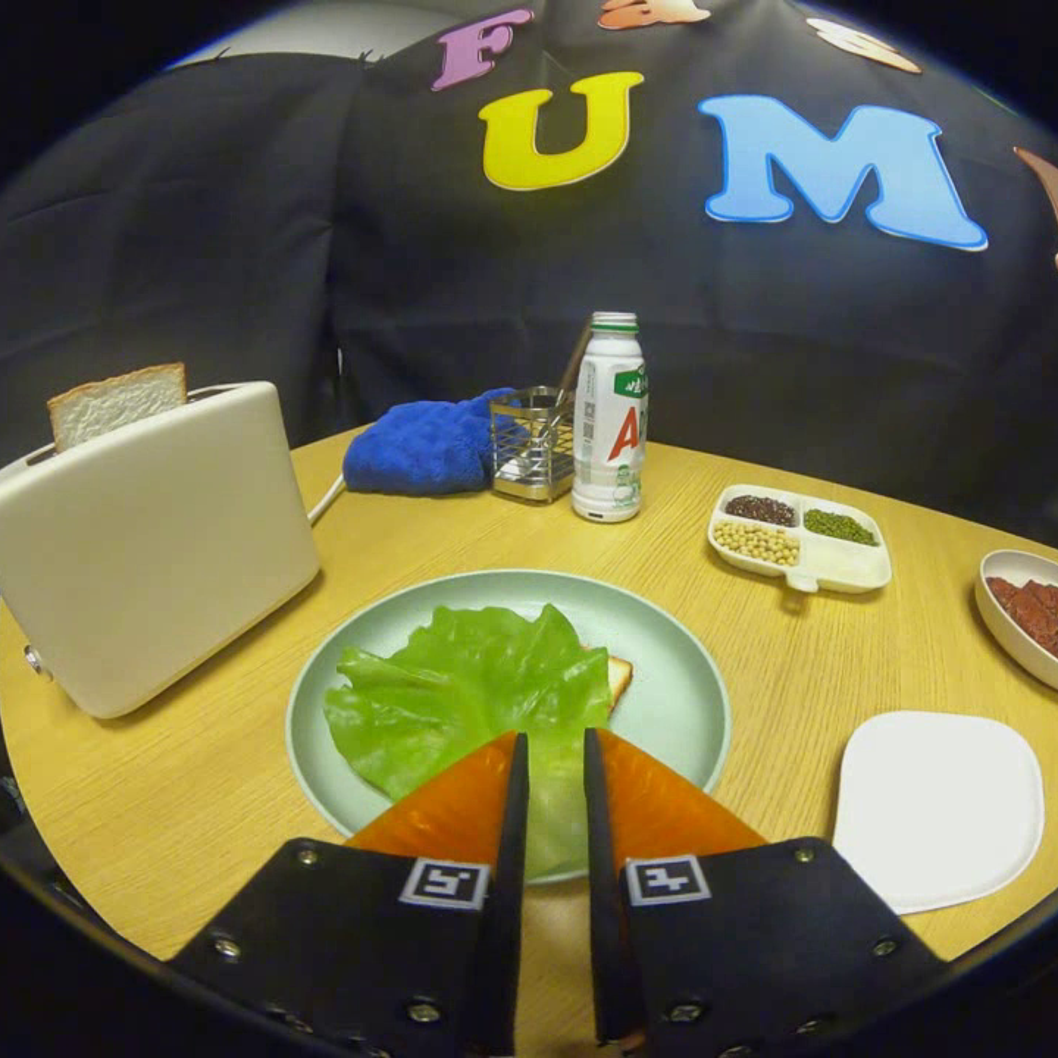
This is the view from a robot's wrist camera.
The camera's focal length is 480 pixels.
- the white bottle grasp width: 61 millimetres
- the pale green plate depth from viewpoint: 223 millimetres
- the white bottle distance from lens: 374 millimetres
